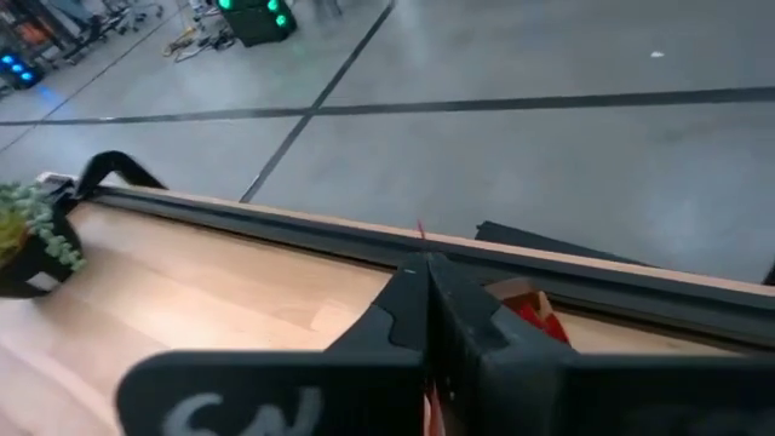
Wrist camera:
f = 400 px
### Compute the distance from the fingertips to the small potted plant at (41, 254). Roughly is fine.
43 cm

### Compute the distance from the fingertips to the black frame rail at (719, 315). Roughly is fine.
15 cm

